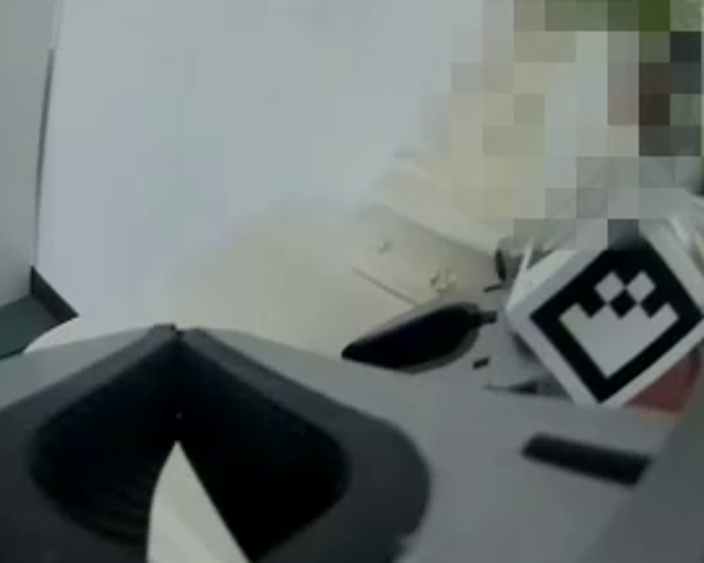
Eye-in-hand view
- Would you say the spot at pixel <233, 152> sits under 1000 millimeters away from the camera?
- yes
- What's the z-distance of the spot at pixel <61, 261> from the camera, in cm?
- 90.1 centimeters
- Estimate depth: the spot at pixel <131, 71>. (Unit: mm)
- 611 millimeters
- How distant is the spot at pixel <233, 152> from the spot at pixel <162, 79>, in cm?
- 21.0 centimeters
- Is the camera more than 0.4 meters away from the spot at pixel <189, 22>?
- yes
